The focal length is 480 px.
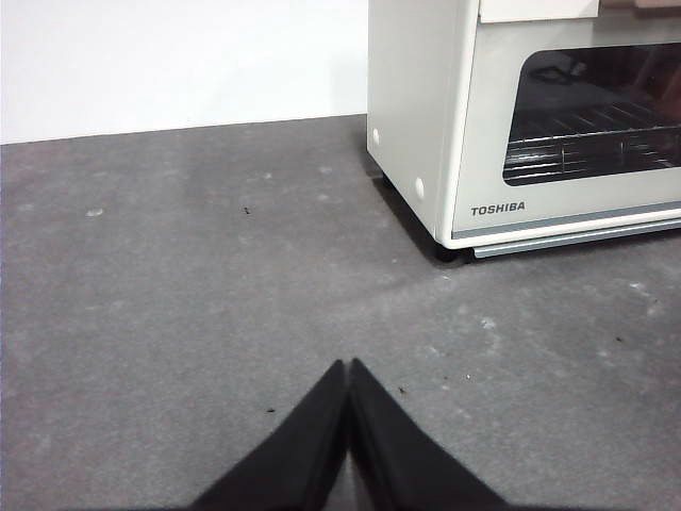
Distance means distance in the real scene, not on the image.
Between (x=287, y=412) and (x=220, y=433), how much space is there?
36 mm

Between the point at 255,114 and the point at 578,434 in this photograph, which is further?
the point at 255,114

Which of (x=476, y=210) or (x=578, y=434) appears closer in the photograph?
(x=578, y=434)

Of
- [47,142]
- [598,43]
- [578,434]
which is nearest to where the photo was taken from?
[578,434]

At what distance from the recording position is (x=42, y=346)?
1.011 ft

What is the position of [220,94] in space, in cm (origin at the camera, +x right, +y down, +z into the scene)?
(-17.4, -22.1, 66.1)

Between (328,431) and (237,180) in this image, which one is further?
(237,180)

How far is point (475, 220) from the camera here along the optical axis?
344 mm

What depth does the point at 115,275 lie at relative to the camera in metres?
0.374

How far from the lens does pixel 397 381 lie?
279 mm

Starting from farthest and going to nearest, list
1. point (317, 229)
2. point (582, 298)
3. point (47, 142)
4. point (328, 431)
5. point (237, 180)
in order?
1. point (47, 142)
2. point (237, 180)
3. point (317, 229)
4. point (582, 298)
5. point (328, 431)

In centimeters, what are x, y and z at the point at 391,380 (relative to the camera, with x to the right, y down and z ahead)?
(2.5, 7.2, 28.0)

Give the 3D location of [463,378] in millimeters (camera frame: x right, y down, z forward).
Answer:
(67, 71, 281)

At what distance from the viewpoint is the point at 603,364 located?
0.947ft

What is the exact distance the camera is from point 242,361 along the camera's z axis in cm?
29.4

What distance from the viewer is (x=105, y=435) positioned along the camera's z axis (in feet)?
0.822

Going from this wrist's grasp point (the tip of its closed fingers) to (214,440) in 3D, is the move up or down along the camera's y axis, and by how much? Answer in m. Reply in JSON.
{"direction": "down", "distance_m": 0.064}

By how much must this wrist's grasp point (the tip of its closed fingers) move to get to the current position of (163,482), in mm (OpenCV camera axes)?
(-88, 77, 105)

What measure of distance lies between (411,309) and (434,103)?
13.9cm

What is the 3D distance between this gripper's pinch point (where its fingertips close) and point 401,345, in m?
0.185

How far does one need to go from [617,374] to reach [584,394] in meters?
0.030

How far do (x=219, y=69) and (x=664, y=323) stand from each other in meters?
0.577

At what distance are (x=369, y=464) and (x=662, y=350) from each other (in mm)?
288

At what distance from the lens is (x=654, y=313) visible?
1.075 ft

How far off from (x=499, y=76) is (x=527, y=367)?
0.174 meters

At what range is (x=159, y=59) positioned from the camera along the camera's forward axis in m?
0.620

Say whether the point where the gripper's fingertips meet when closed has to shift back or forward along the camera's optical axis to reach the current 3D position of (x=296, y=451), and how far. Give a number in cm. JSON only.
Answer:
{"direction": "back", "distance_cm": 4.4}
